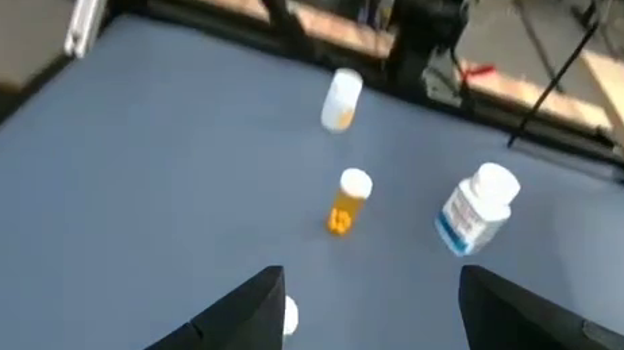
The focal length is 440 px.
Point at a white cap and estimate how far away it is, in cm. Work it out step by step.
Pixel: (496, 185)
Edges: (478, 171), (512, 198)
Size in the image = sqrt((512 - 478)^2 + (198 - 171)^2) = 43 px
Real size: about 3.8 cm
Distance = focal length * real size / size in the image = 440 * 3.8 / 43 = 38.9 cm
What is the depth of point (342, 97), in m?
0.482
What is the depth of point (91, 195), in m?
0.359
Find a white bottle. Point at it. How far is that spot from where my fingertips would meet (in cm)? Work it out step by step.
Where the fingertips would meet: pixel (384, 290), depth: about 10.9 cm
White bottle: pixel (474, 212), depth: about 39.9 cm
Ahead = object depth - fingertip depth = 39.9 - 10.9 = 29.0 cm
Right of the fingertips: about 11.0 cm
Down from the fingertips: about -2.1 cm
Distance = sqrt(ahead^2 + right^2 + down^2) = sqrt(29.0^2 + 11.0^2 + (-2.1)^2) = 31.1 cm
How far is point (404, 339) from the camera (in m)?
0.350
